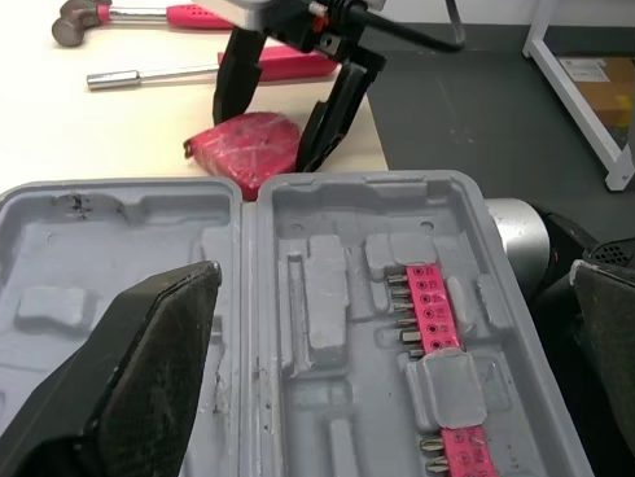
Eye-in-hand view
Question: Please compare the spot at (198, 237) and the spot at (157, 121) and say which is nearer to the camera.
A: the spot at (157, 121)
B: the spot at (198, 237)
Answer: B: the spot at (198, 237)

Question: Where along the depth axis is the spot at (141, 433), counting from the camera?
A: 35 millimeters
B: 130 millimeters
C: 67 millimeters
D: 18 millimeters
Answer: C: 67 millimeters

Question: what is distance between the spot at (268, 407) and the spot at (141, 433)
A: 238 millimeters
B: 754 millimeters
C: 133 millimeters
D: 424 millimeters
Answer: C: 133 millimeters

